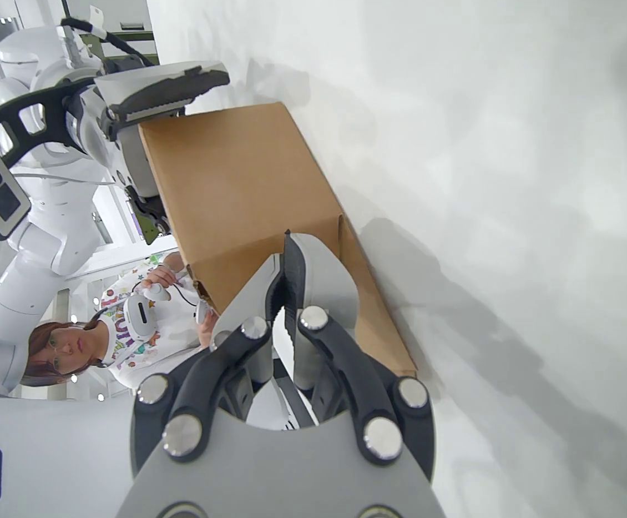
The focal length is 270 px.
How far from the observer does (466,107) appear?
0.07m

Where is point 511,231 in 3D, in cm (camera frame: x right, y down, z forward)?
(5.6, -0.8, 7.6)

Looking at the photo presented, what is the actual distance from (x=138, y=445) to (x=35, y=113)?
0.767 feet

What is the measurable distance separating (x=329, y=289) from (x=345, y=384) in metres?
0.03

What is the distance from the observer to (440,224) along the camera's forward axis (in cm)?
9.5

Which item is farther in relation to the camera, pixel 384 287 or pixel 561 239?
pixel 384 287

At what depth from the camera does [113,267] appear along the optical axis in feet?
17.02

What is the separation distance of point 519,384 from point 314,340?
0.07 m

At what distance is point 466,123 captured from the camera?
7.6 cm

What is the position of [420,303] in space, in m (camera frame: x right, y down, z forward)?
(0.045, 0.020, 0.116)

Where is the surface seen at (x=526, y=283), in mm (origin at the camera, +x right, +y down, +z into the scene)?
(61, 7, 77)

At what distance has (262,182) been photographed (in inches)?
5.27

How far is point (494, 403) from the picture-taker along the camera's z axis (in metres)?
0.10

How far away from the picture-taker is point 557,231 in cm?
6.6

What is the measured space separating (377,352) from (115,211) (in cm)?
656.7

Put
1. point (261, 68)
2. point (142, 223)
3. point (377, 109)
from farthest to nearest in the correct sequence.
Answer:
point (142, 223), point (261, 68), point (377, 109)

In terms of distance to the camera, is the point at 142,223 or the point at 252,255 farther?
the point at 142,223

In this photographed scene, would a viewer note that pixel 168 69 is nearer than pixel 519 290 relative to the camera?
No

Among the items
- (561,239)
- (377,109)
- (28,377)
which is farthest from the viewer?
(28,377)

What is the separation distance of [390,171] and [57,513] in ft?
1.76

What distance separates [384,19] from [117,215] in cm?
660.4

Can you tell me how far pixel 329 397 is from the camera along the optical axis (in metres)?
0.08

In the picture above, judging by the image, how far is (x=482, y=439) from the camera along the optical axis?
109mm
